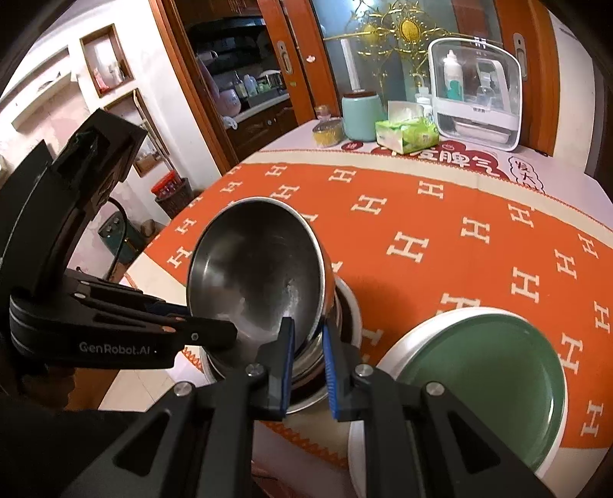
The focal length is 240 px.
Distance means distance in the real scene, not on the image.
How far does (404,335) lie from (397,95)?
773mm

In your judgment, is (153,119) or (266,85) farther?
(266,85)

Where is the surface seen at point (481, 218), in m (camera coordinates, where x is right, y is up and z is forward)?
(0.260, 0.066, 0.275)

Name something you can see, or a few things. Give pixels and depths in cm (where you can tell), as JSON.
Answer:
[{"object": "small jar", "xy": [328, 132], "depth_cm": 52.2}, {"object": "white plate", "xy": [387, 360], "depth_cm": 17.7}, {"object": "mint canister", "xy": [360, 114], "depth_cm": 47.2}, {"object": "white storage box", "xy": [477, 91]}, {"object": "tissue pack", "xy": [408, 134], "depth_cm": 41.0}, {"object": "green plate", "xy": [487, 379]}]

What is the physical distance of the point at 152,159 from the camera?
1242 mm

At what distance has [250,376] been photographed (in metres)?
0.074

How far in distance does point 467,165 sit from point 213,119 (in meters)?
1.269

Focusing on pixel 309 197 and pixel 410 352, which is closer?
pixel 410 352

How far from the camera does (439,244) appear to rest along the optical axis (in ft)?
0.876

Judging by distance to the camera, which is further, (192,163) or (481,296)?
(192,163)

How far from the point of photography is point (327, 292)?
0.123 m

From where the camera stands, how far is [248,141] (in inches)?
54.86

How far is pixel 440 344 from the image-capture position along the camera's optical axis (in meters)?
0.153

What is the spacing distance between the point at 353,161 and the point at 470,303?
378mm

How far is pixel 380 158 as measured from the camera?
45.0cm

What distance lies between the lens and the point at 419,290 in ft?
0.769

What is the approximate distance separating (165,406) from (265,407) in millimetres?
34

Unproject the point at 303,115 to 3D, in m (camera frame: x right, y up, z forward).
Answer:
(-0.018, 0.607, 0.827)
